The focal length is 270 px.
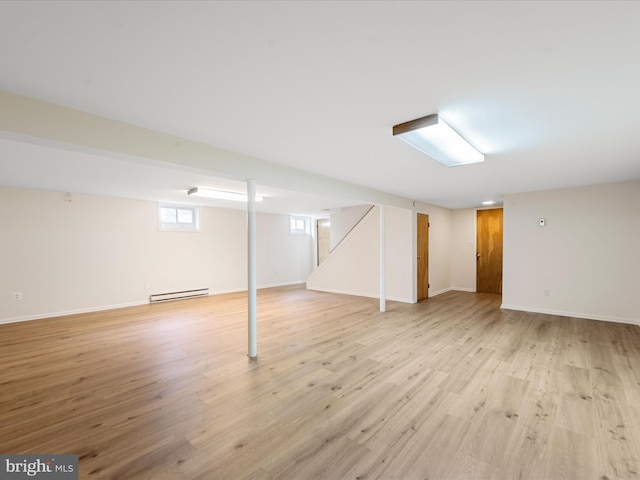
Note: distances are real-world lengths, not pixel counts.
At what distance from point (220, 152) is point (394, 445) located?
2.96 metres

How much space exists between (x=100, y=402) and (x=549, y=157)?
5.21 metres

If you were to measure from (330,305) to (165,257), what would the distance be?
4.16 meters

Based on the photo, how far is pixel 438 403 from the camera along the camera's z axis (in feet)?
7.55

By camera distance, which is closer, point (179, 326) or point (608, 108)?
point (608, 108)

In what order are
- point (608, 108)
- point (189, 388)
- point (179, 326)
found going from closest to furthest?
1. point (608, 108)
2. point (189, 388)
3. point (179, 326)

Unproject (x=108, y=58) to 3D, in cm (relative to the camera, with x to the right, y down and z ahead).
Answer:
(-113, -97, 144)

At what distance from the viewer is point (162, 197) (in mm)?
5938

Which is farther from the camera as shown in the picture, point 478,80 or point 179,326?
point 179,326

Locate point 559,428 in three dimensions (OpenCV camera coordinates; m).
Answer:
(1.76, 1.38, 1.98)

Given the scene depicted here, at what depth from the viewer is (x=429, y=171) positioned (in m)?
3.67

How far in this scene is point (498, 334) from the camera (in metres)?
4.04

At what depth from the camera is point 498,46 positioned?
4.44ft

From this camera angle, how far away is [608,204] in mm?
4617

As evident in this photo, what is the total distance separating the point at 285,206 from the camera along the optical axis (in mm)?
7285

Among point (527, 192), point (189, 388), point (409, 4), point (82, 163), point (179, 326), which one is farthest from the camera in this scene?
point (527, 192)

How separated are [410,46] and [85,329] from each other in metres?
5.73

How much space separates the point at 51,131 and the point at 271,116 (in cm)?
153

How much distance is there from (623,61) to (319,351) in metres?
3.50

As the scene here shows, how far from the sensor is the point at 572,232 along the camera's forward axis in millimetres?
4926

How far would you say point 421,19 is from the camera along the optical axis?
46.8 inches

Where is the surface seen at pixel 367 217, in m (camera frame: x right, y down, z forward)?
(1.23, -0.58, 6.98)
